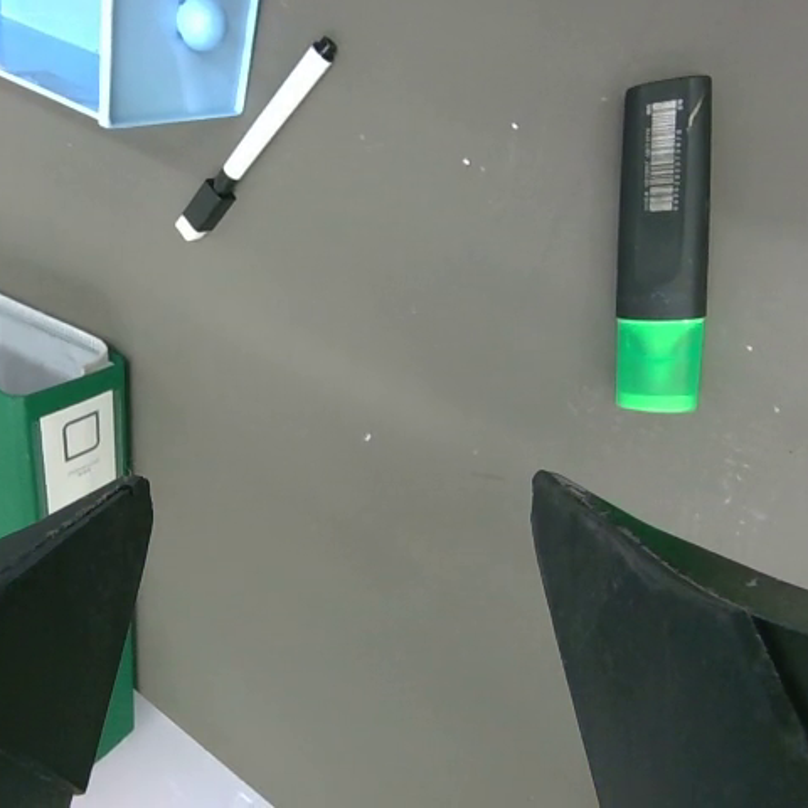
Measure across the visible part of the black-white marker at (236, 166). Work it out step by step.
Physical size ≈ 11.2 cm
Edge pixels: (185, 239), (328, 39)
Size in the image = √((328 - 185)² + (239 - 39)²) = 246 px
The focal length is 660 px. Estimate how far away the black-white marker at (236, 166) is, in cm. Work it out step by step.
Depth = focal length × physical size / size in the image = 660 × 11.2 / 246 = 30.0 cm
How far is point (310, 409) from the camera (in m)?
0.326
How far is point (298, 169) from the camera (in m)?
0.284
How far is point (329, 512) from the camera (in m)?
0.343
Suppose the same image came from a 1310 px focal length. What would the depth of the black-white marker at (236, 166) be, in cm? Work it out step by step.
Depth = focal length × physical size / size in the image = 1310 × 11.2 / 246 = 59.6 cm
